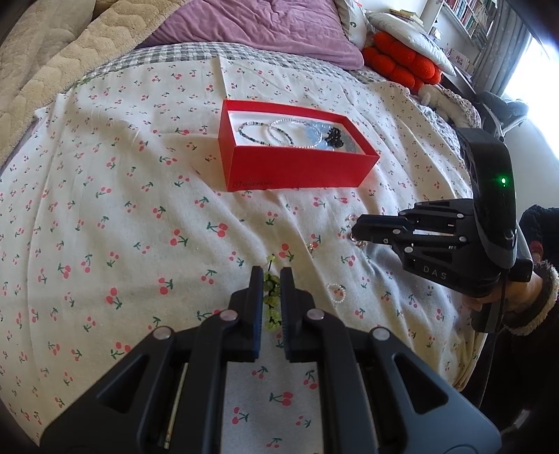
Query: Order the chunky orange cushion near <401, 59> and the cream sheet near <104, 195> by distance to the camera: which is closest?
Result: The cream sheet, by the look of it.
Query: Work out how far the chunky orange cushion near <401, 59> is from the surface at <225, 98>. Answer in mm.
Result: They're about 862 millimetres apart.
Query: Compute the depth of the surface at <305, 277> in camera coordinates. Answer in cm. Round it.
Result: 18 centimetres from the camera.
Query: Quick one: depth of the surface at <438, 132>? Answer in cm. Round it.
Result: It's roughly 41 centimetres from the lens.
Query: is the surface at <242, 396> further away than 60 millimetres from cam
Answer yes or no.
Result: yes
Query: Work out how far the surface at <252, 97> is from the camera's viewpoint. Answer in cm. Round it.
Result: I'd estimate 32 centimetres.
